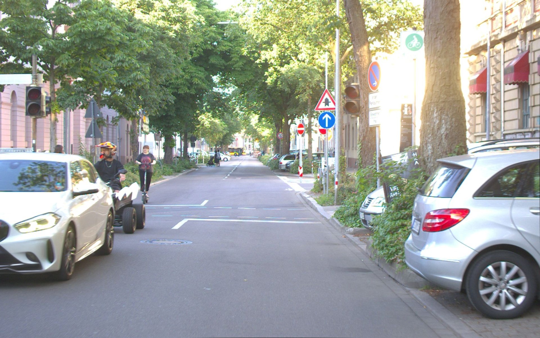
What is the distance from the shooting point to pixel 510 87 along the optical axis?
31712 mm

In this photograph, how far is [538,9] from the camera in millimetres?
29086

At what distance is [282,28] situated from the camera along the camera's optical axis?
3685 cm

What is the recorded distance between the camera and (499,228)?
873 centimetres

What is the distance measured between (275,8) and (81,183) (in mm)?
24670

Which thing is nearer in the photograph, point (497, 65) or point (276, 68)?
point (497, 65)

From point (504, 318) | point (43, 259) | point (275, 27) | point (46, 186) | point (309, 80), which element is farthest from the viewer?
point (309, 80)

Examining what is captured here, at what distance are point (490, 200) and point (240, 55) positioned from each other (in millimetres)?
61431

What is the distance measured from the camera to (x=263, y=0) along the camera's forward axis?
38113 millimetres

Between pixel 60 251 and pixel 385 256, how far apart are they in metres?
4.05

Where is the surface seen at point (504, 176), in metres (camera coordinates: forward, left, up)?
(8.93, -2.19, -0.10)

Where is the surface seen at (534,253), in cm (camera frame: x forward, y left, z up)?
(873, -242, -79)

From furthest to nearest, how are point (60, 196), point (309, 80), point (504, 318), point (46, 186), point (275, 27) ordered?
1. point (309, 80)
2. point (275, 27)
3. point (46, 186)
4. point (60, 196)
5. point (504, 318)

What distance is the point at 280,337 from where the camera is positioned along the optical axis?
317 inches

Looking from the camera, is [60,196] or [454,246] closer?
[454,246]

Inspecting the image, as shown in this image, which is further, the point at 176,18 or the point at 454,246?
the point at 176,18

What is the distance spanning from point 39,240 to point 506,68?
78.7 feet

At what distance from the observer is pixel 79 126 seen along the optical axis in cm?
6181

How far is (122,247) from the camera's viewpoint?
554 inches

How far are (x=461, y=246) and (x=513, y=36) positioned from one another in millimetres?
23282

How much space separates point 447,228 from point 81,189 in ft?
16.2

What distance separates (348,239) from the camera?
1748 centimetres

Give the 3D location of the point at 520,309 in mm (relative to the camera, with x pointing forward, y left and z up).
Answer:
(8656, -2263, -1279)
